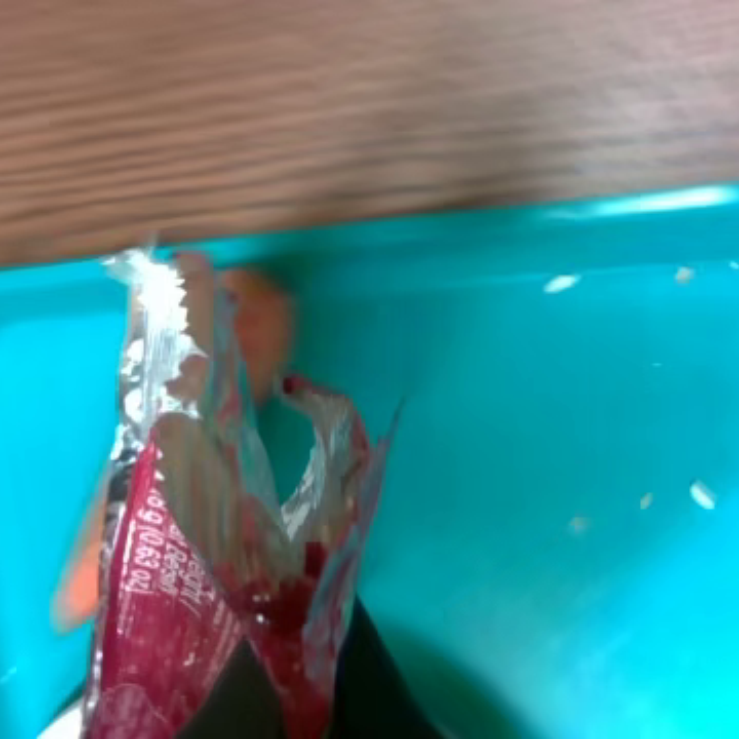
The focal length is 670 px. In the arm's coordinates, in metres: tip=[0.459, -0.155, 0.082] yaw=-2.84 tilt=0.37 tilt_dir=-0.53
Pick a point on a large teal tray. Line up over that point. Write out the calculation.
Large teal tray: at (602, 606)
Spot straight below the gripper: (390, 445)
Error right in the picture: about 0.055 m
Error up in the picture: about -0.038 m
Picture right, in the arm's axes = (cos(yaw), sin(yaw)) = (cos(-2.84), sin(-2.84)) = (-0.955, -0.297)
Picture up, in the arm's axes = (-sin(yaw), cos(yaw)) = (0.297, -0.955)
Move = error right * picture right + error up * picture up = 0.055 * (-0.955, -0.297) + (-0.038) * (0.297, -0.955) = (-0.064, 0.020) m
Target = tip + move = (0.459, -0.155) + (-0.064, 0.020) = (0.395, -0.135) m
Length of the move = sqrt((-0.064)^2 + 0.020^2) = 0.067 m
Already lined up (within 0.02 m)? 0.067 >= 0.02, so no
